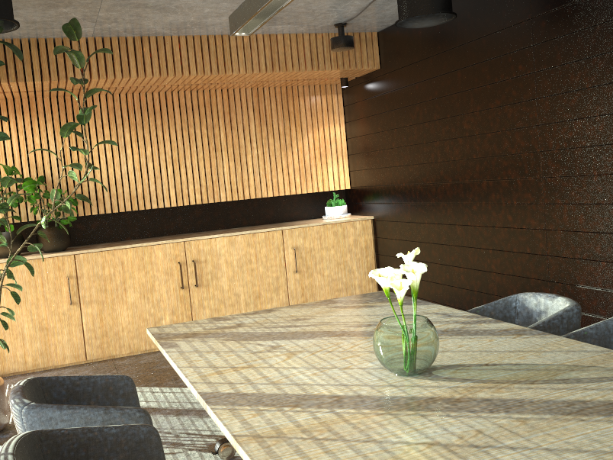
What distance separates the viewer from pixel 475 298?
6.85m

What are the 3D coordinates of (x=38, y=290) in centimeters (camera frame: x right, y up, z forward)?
(-293, -66, 731)

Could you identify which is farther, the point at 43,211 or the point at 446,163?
the point at 43,211

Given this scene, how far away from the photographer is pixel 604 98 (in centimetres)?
502

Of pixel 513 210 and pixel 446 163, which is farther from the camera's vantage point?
pixel 446 163

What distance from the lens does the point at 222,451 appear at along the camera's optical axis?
4.52 m

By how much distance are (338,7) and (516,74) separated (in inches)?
75.3

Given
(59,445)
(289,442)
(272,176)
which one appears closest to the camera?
(289,442)

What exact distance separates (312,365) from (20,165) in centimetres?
594

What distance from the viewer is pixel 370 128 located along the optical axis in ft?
28.0

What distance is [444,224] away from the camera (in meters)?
7.22

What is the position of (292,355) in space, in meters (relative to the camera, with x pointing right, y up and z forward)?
(-0.07, -0.65, 3.53)

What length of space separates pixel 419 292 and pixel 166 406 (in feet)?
11.0

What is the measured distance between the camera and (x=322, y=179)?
30.1ft

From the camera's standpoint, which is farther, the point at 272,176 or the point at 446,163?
the point at 272,176

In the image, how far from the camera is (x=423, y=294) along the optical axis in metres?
7.79

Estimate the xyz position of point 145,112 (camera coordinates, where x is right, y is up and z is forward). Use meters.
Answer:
(-1.98, 1.44, 8.24)

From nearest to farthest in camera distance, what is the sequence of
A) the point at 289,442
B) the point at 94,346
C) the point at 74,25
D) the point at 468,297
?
the point at 289,442 → the point at 74,25 → the point at 468,297 → the point at 94,346

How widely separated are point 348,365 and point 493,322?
106 cm

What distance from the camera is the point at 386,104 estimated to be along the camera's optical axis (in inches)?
318

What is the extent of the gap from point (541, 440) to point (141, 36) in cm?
617

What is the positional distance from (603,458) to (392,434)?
0.67 meters

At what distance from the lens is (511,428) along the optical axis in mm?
2328
